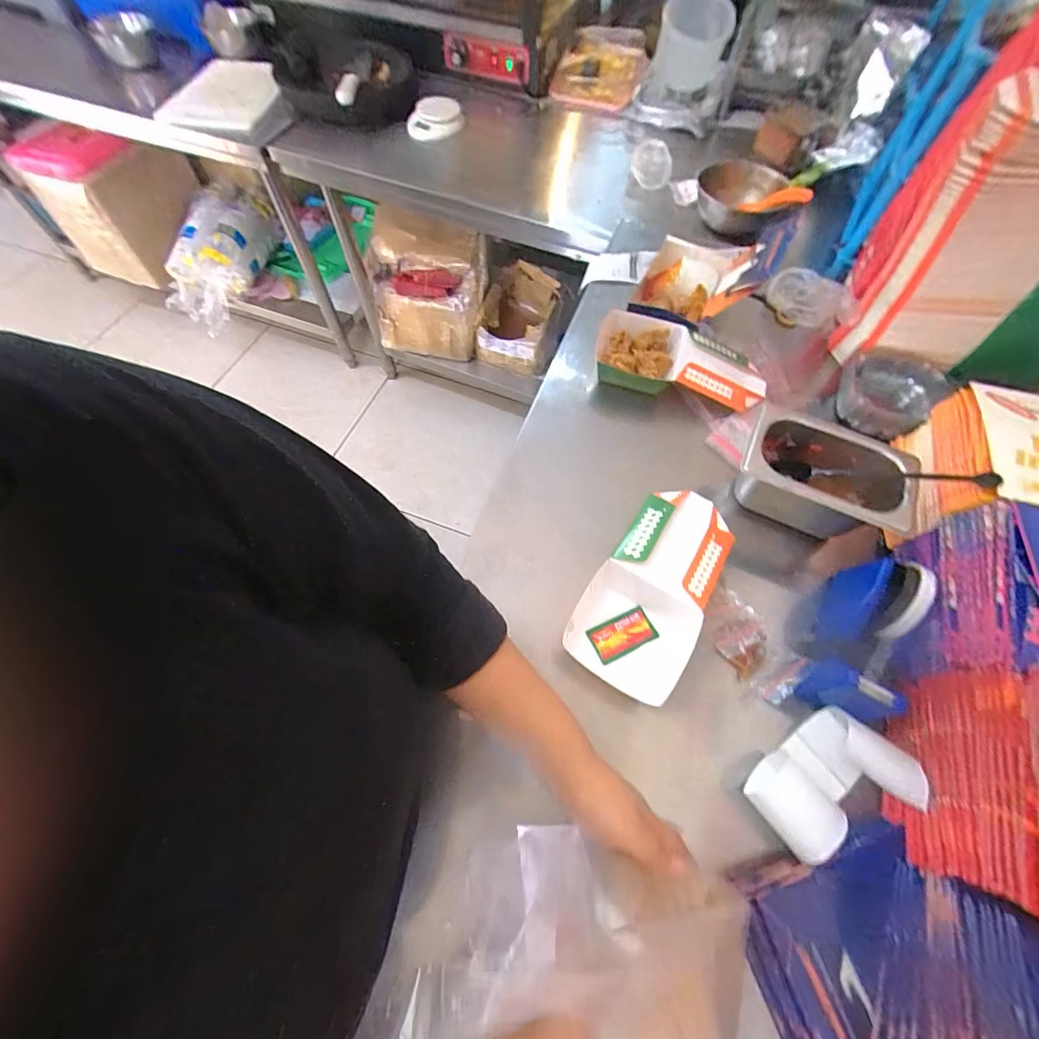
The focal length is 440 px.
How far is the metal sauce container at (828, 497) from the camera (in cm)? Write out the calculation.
Opposite edges: (745, 453), (914, 518)
True span ~ 21.3 cm
Span in the image = sqrt((914 - 745)**2 + (518 - 453)**2) = 181 px
Distance = focal length * true span / span in the image = 440 * 21.3 / 181 = 51.8 cm
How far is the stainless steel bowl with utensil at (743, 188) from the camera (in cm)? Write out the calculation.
Opposite edges: (697, 184), (787, 184)
True span ~ 18.3 cm
Span in the image = 787 - 697 = 90 px
Distance = focal length * true span / span in the image = 440 * 18.3 / 90 = 89.5 cm
